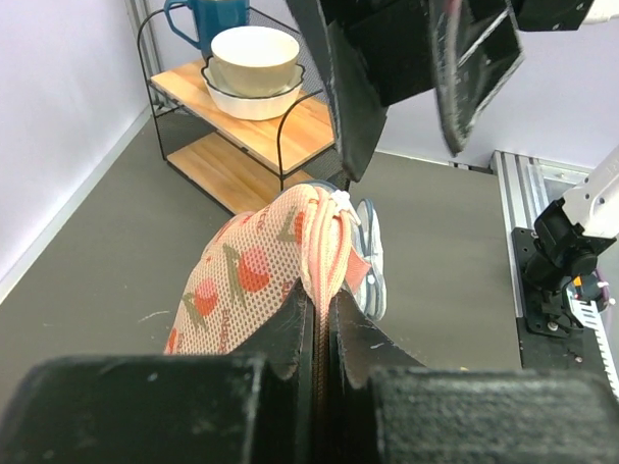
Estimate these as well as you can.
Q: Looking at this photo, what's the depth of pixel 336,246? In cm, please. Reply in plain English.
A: Pixel 336,246 is at a depth of 14.1cm.
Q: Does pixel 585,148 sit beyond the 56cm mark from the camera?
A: Yes
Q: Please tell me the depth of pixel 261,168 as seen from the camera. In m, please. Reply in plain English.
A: From the viewpoint of this photo, pixel 261,168 is 0.722m away.
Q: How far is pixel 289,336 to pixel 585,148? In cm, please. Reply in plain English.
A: The real-world distance between pixel 289,336 and pixel 585,148 is approximately 90.6cm.
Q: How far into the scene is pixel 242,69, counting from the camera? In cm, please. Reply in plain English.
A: From the viewpoint of this photo, pixel 242,69 is 50.6cm away.
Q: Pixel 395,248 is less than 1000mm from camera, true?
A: Yes
